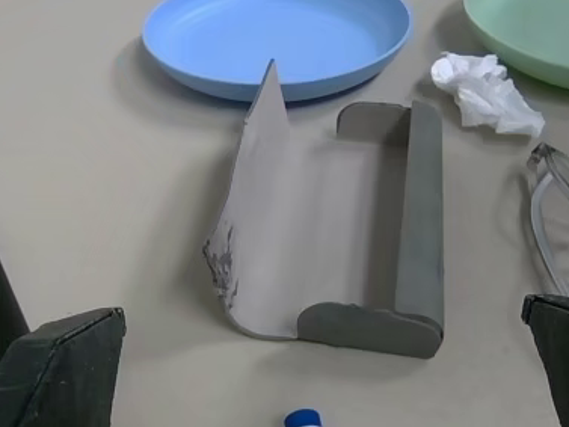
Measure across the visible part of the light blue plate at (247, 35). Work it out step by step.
Actual span ≈ 18.3 cm
Edge pixels: (142, 35), (408, 35)
Span in the image = 408 − 142 = 266 px
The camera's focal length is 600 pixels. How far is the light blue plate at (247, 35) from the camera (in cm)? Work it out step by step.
Distance from the camera = focal length × actual span / span in the image = 600 × 18.3 / 266 = 41.3 cm
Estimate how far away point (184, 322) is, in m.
0.267
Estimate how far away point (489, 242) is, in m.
0.289
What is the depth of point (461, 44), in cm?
42.8
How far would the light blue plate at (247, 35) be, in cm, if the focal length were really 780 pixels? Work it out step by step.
Distance from the camera = focal length × actual span / span in the image = 780 × 18.3 / 266 = 53.7 cm
